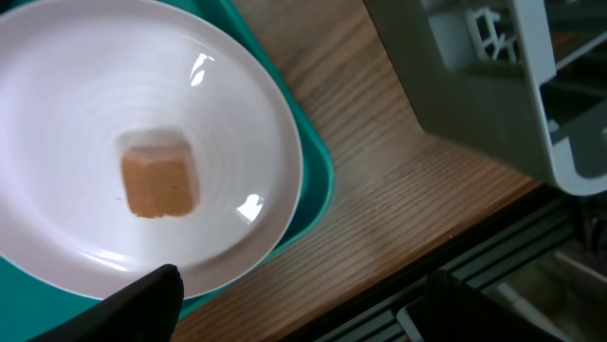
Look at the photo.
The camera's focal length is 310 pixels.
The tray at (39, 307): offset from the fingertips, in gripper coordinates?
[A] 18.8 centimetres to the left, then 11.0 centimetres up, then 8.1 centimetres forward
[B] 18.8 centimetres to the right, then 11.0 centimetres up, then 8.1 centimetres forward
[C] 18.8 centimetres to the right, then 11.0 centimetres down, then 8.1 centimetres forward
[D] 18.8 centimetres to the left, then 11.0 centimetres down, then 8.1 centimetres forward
[D] 18.8 centimetres to the left, then 11.0 centimetres down, then 8.1 centimetres forward
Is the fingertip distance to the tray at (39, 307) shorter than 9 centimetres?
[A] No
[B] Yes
[A] No
